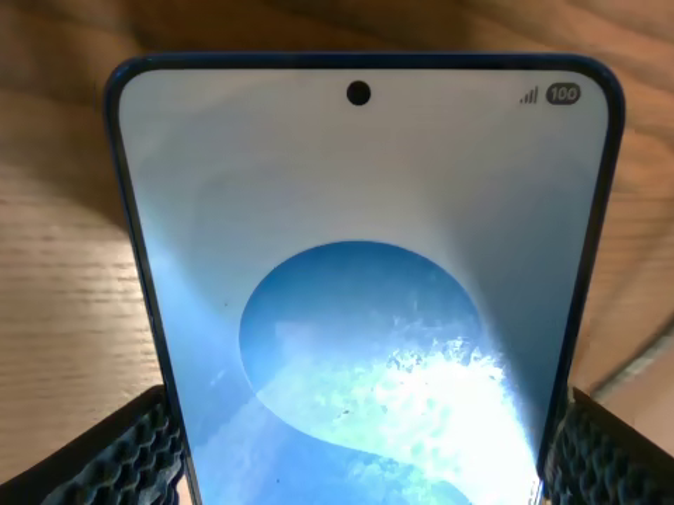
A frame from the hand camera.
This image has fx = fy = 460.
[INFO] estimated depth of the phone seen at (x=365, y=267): 7.2 centimeters
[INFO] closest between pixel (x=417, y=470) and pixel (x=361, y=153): Pixel (x=361, y=153)
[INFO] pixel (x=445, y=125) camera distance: 6.2 centimeters
